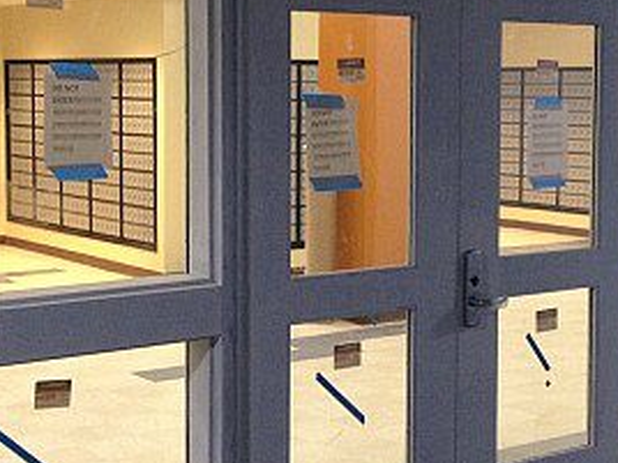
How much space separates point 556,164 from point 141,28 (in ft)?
5.32

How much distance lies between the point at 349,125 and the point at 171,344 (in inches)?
34.3

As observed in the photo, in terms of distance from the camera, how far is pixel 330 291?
3.90m

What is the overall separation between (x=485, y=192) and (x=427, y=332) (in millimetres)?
514

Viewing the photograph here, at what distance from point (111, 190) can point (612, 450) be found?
2.18m

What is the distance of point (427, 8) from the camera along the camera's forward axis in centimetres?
404

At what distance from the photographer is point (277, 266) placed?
379 cm

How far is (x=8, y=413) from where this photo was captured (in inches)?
141

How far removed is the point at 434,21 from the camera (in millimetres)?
4067

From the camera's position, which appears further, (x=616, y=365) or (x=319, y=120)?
(x=616, y=365)

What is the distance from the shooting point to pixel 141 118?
3.64 meters

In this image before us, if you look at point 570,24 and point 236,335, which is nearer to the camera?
point 236,335

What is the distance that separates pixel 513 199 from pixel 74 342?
5.44 feet

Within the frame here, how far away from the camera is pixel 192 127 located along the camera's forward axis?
3.72m

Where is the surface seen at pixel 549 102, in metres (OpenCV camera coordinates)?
(0.84, -0.45, 4.42)

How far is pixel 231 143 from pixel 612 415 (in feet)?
6.23

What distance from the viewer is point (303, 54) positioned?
3809mm

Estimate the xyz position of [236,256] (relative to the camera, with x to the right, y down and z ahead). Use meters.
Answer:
(-0.21, 0.07, 3.73)

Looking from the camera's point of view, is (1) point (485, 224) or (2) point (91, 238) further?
(1) point (485, 224)

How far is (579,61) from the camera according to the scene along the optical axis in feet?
14.8

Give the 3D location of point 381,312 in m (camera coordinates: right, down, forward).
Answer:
(0.23, 0.25, 4.04)
